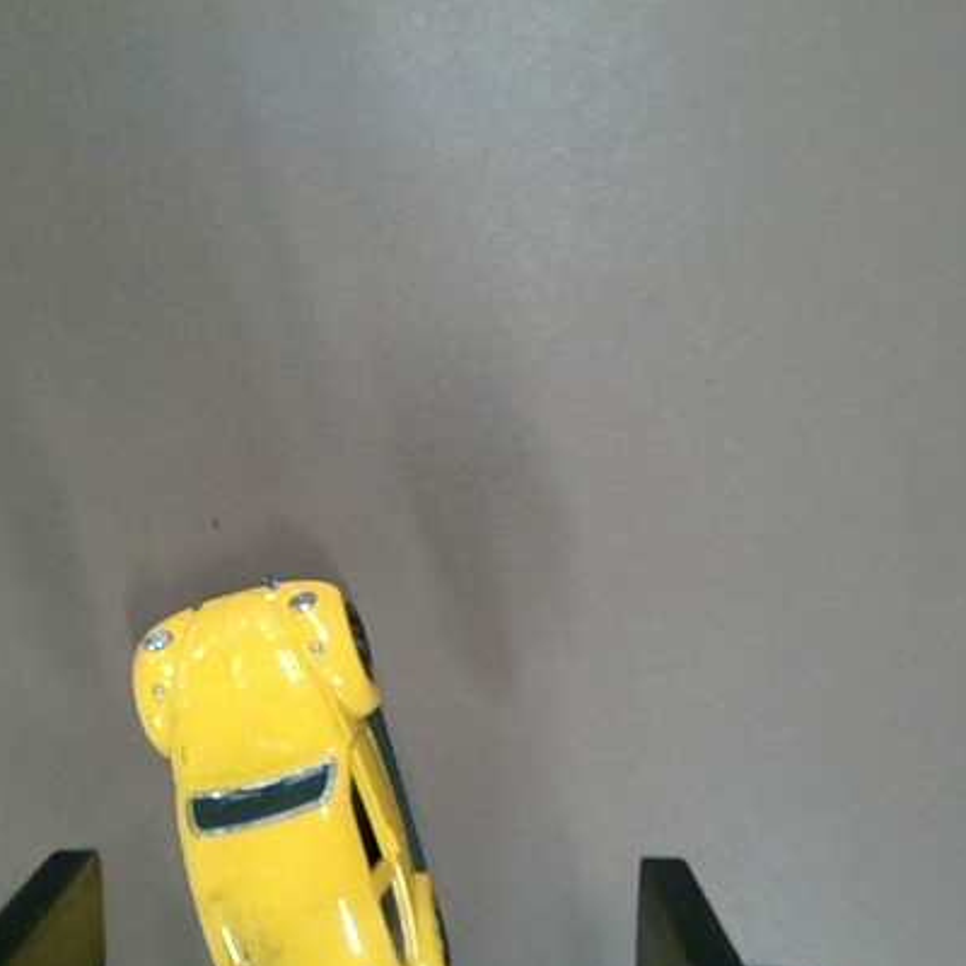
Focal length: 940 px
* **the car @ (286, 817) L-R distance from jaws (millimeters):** 19 left
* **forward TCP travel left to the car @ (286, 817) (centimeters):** 1.5
